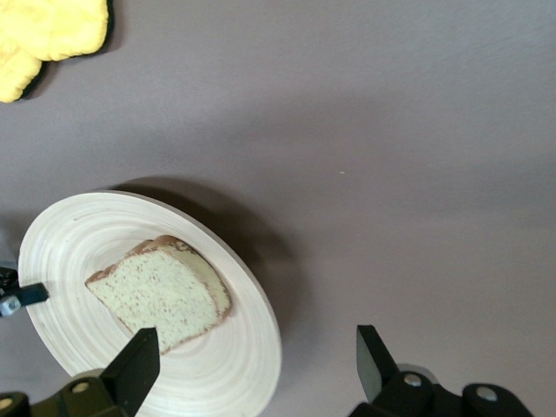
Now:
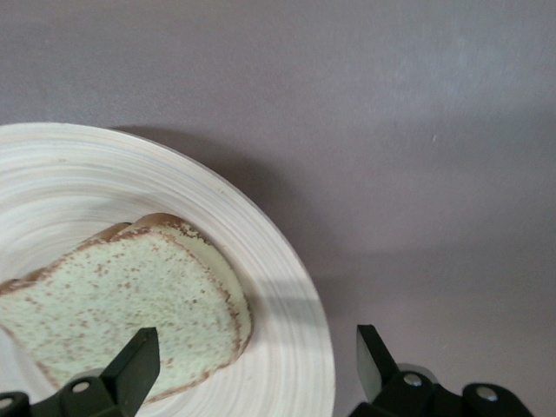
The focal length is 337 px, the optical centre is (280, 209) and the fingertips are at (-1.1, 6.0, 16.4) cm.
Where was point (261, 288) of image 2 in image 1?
[229, 279]
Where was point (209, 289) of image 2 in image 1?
[195, 281]
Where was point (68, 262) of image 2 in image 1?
[121, 265]
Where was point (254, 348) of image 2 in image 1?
[235, 314]
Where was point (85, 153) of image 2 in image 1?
[118, 205]
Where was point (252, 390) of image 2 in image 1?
[239, 339]
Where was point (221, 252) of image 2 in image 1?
[203, 257]
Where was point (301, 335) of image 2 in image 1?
[257, 308]
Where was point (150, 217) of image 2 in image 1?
[159, 239]
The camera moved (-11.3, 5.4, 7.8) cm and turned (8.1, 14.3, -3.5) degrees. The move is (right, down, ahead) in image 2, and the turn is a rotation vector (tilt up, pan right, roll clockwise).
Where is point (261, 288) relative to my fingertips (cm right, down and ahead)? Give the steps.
Match in image 1: (229, 279)
Lens distortion: small
With the camera's turn undone = (229, 279) rotated by (-8.1, -14.3, 3.5) degrees = (127, 332)
Disparity in x = 127 - 261 = -134 px
Pixels from centre = 127 - 280 = -153 px
Depth = (focal length * move right - pixels from centre * move ahead) / disparity = (337 * (-11.3) - (-153) * 7.8) / (-134) = (-3808.1 - (-1193.4)) / (-134) = -2614.7 / (-134) = 19.5 cm
Right of the camera = (x - centre x) * depth / focal length = (261 - 280) * 19.5 / 337 = -1.1 cm
Down from the camera = (y - centre y) * depth / focal length = (288 - 209) * 19.5 / 337 = 4.6 cm
From the fingertips = (right, down, depth) - fingertips = (-1.1, 4.6, 19.5) - (-1.1, 6.0, 16.4) = (0.0, -1.4, 3.1) cm
Between the fingers? no
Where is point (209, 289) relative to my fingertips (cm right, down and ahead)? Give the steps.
Match in image 1: (195, 281)
Lens distortion: small
With the camera's turn undone = (195, 281) rotated by (-8.1, -14.3, 3.5) degrees = (84, 335)
Disparity in x = 84 - 209 = -125 px
Pixels from centre = 84 - 280 = -196 px
Depth = (focal length * move right - pixels from centre * move ahead) / disparity = (337 * (-11.3) - (-196) * 7.8) / (-125) = (-3808.1 - (-1528.8)) / (-125) = -2279.3 / (-125) = 18.2 cm
Right of the camera = (x - centre x) * depth / focal length = (209 - 280) * 18.2 / 337 = -3.8 cm
Down from the camera = (y - centre y) * depth / focal length = (289 - 209) * 18.2 / 337 = 4.3 cm
From the fingertips = (right, down, depth) - fingertips = (-3.8, 4.3, 18.2) - (-1.1, 6.0, 16.4) = (-2.7, -1.7, 1.8) cm
Between the fingers? no
